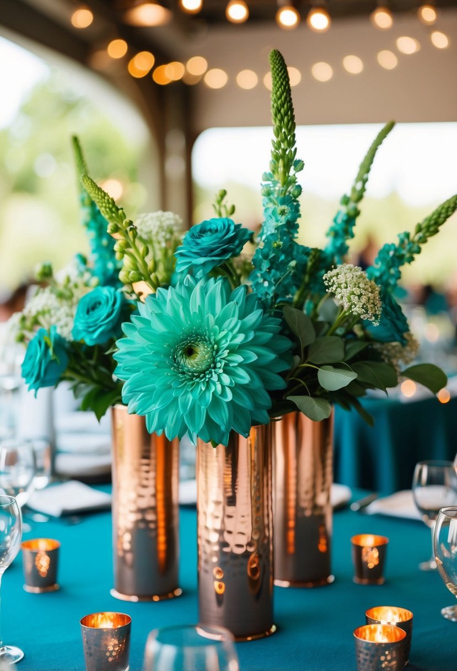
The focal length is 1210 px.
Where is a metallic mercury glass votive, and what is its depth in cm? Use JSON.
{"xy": [394, 620], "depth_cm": 137.0}
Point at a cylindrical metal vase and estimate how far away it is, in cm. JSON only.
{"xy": [235, 534], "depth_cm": 138.9}
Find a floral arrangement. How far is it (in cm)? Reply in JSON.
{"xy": [249, 308], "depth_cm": 134.0}
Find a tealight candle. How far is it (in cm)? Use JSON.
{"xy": [40, 564], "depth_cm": 156.7}
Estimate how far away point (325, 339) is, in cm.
141.3
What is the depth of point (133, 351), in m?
1.34
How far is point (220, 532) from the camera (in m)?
1.39
